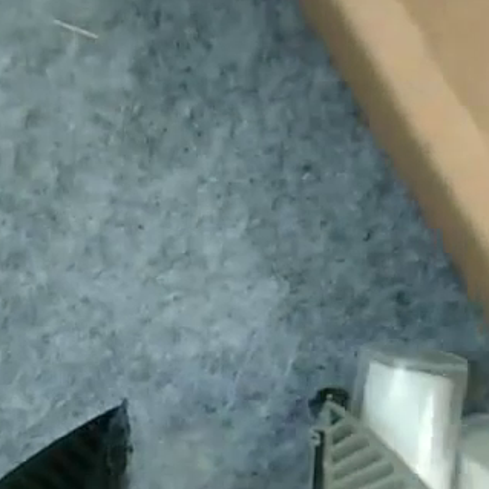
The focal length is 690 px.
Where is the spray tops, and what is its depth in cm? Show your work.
Location: (410, 403)
Endpoints: (366, 424), (459, 432)
Size in pixels = √((459 - 366)² + (432 - 424)²) = 93 px
True size ≈ 1.5 cm
Distance = focal length · true size / size in pixels = 690 · 1.5 / 93 = 11.1 cm
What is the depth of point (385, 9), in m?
0.070
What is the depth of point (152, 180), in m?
0.120
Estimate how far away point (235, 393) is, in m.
0.132
